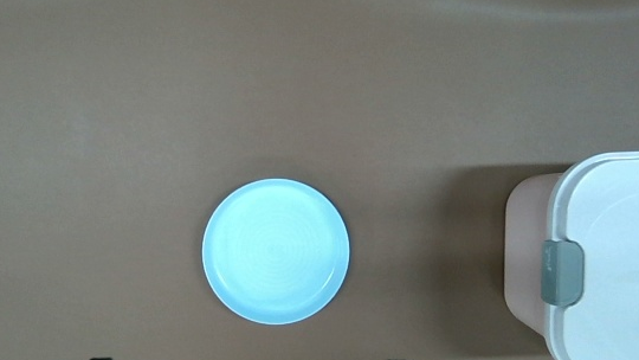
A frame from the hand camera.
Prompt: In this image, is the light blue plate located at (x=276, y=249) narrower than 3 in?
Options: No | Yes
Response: No

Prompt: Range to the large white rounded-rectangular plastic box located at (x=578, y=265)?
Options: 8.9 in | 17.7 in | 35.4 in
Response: 17.7 in

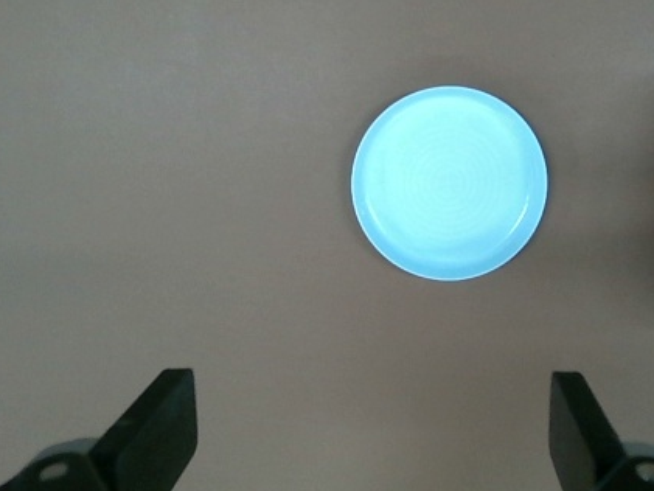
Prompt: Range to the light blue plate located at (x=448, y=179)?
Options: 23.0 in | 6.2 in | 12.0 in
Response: 23.0 in

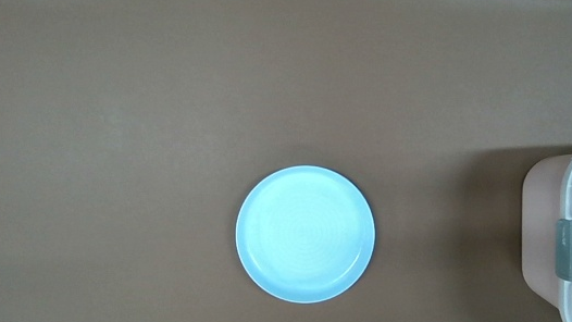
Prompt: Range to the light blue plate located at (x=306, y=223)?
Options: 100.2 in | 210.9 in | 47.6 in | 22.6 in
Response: 22.6 in

